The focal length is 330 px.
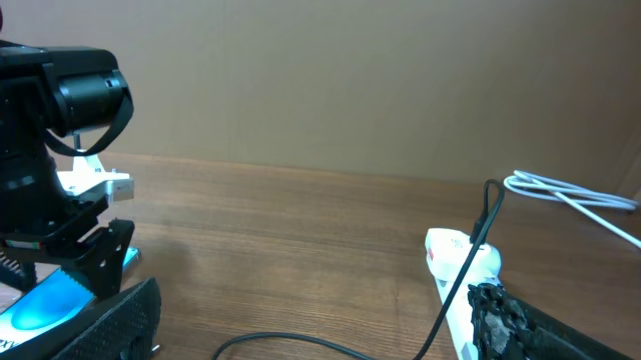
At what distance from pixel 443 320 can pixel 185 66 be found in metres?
0.57

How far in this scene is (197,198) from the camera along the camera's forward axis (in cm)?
52.1

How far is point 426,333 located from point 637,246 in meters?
0.40

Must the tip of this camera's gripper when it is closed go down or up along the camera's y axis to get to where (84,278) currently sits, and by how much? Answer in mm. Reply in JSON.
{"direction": "down", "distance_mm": 49}

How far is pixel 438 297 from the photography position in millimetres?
354

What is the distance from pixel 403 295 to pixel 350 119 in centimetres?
34.8

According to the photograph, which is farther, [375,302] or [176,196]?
[176,196]

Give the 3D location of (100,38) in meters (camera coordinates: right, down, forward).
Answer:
(-0.391, -0.254, 0.580)

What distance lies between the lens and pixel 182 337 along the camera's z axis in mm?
291

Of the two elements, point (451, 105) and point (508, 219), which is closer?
point (508, 219)

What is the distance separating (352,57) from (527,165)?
0.39m

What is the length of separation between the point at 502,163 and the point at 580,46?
22.1 cm

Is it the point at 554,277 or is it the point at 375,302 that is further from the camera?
the point at 554,277

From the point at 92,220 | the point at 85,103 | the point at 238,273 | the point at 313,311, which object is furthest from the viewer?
the point at 238,273

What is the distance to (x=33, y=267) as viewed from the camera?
0.33 metres

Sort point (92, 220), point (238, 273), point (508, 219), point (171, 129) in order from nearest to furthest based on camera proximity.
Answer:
point (92, 220) → point (238, 273) → point (508, 219) → point (171, 129)

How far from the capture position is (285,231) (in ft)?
1.48

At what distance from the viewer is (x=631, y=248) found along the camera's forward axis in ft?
1.52

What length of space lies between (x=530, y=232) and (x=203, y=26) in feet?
2.05

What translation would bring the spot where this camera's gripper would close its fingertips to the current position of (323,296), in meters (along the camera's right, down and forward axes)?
(0.006, 0.090, 0.251)

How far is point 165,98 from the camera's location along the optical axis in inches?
24.35

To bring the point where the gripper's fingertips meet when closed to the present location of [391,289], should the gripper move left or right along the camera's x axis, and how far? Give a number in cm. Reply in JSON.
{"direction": "right", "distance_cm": 8.2}

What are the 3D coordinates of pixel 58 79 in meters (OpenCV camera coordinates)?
(-0.203, -0.078, 0.252)

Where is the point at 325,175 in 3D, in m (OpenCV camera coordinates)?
(0.015, -0.007, 0.630)

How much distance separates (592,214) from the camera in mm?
529

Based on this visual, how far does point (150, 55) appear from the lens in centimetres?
58.6

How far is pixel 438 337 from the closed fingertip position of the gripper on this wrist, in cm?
26.8
